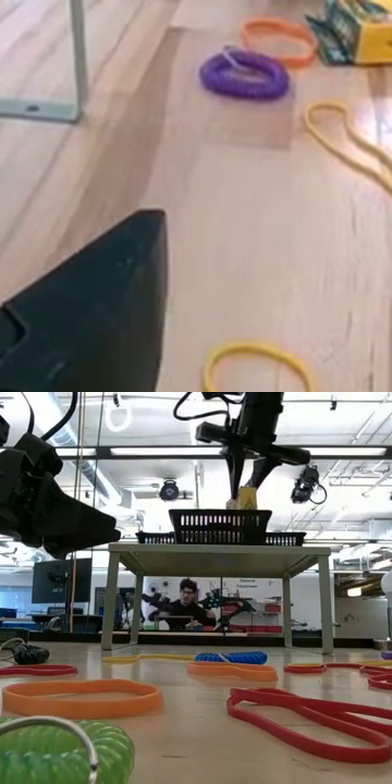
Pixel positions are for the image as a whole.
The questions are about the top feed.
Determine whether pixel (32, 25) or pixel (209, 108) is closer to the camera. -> pixel (209, 108)
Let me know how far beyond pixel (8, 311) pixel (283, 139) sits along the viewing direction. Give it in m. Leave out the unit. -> 0.331
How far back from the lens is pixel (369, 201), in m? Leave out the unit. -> 0.362
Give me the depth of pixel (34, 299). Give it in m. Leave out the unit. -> 0.080
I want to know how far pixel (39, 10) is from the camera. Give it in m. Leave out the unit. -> 0.550
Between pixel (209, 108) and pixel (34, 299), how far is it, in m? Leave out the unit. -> 0.361
